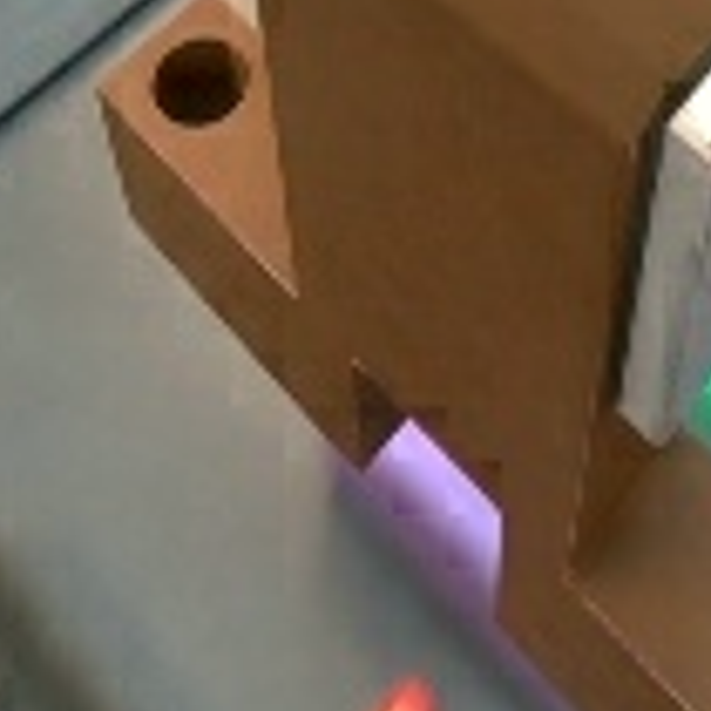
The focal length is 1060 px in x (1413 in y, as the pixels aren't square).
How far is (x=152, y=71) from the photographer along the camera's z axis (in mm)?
223

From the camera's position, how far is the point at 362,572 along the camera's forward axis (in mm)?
436

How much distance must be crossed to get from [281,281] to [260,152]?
2.7 centimetres

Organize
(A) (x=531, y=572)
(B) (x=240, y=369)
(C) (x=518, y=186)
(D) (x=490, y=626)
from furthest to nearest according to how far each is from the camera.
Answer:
1. (B) (x=240, y=369)
2. (D) (x=490, y=626)
3. (A) (x=531, y=572)
4. (C) (x=518, y=186)

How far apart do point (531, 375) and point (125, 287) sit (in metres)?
0.388

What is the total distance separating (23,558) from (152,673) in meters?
0.069

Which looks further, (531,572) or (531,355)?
(531,572)

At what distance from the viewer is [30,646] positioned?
1.375ft

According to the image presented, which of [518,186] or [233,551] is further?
[233,551]

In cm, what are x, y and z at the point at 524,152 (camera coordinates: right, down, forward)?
(1.9, -1.7, 11.6)

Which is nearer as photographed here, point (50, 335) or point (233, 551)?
point (233, 551)

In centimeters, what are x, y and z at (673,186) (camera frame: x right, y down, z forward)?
(3.3, -1.3, 10.7)

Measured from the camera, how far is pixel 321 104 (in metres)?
0.148

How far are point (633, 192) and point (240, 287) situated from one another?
4.47 inches

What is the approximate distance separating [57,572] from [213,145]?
26.8 cm

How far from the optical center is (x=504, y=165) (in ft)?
0.394

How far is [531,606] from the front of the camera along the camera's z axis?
173 millimetres

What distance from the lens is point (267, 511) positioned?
0.450 m

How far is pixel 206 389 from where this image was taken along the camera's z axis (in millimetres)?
477

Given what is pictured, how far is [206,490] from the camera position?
1.492 feet

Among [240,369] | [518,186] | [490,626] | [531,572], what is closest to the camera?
[518,186]

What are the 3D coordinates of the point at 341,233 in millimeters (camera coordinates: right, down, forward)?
(-2, -14, 161)

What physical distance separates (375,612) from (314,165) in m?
0.288
